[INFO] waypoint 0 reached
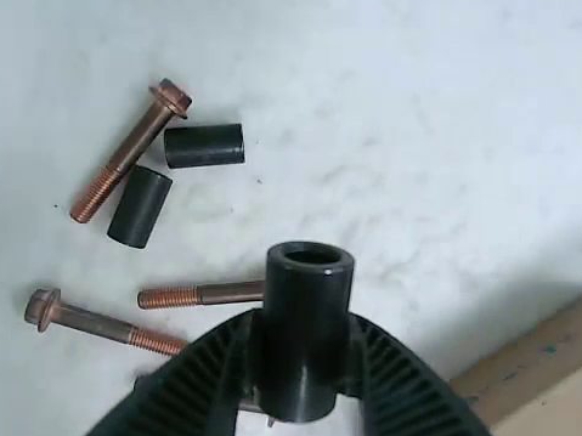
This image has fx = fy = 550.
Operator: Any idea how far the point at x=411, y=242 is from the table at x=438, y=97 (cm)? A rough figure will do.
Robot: 7 cm
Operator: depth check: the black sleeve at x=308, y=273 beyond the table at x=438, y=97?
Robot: No
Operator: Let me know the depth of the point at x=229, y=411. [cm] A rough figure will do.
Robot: 11 cm
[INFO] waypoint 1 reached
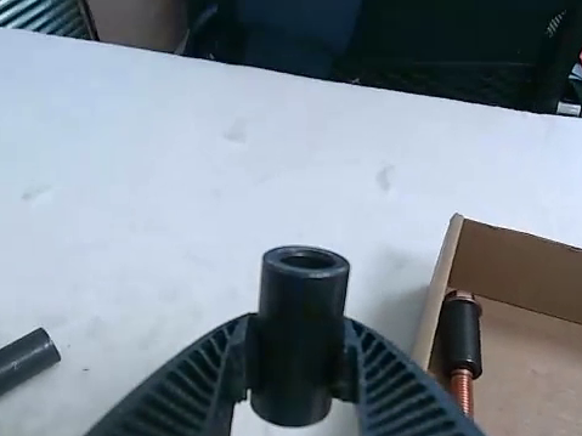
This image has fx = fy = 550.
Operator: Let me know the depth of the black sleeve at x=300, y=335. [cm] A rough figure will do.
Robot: 12 cm
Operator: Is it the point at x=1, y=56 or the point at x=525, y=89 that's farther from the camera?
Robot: The point at x=525, y=89
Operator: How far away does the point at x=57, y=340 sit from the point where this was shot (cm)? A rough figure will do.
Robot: 27 cm
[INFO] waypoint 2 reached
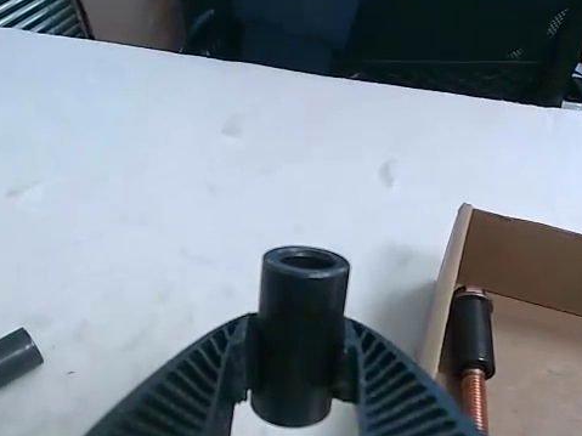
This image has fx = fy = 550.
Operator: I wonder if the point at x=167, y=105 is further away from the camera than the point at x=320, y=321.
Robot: Yes
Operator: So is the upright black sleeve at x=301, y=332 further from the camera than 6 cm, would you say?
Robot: Yes
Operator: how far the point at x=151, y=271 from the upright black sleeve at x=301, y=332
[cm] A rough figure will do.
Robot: 19 cm
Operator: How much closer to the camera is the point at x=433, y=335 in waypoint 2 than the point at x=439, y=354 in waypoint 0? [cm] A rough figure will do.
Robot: 7 cm
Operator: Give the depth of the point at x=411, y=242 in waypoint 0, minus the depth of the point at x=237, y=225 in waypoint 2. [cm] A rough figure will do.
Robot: -5 cm
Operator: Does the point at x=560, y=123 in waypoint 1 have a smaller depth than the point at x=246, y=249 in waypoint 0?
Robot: No
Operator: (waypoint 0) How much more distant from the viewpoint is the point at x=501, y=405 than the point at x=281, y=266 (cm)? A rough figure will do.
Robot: 11 cm
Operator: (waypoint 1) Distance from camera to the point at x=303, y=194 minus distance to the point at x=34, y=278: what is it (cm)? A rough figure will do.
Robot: 6 cm
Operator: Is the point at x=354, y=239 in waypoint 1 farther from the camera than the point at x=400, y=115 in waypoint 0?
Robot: Yes
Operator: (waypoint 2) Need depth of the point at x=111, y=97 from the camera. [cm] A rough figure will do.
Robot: 44 cm
